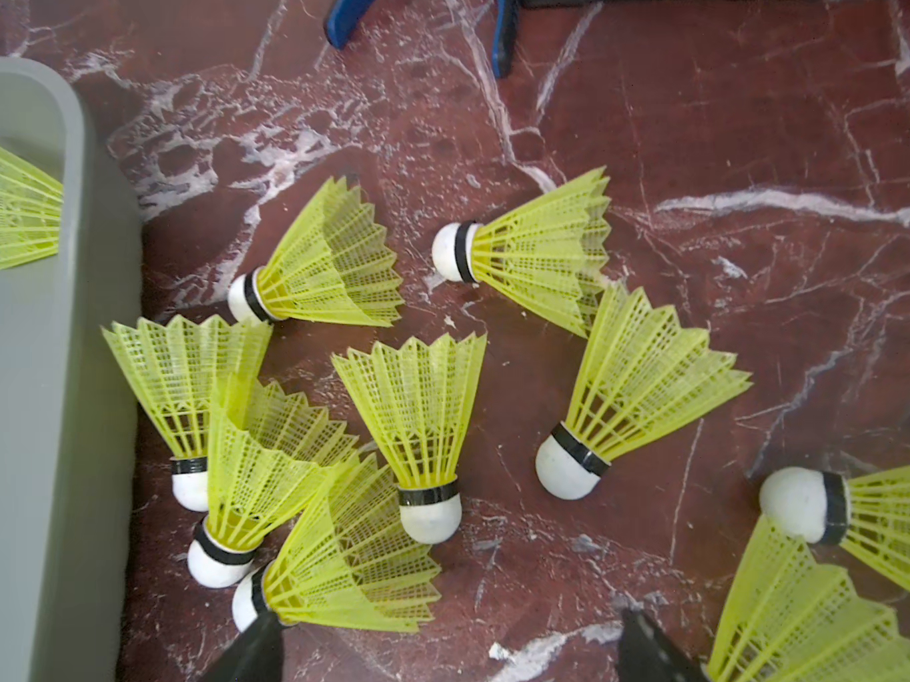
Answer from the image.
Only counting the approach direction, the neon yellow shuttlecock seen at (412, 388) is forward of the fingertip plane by 3.3 in.
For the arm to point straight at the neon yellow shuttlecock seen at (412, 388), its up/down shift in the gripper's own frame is 0.4 in up.
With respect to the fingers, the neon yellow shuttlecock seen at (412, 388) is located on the left.
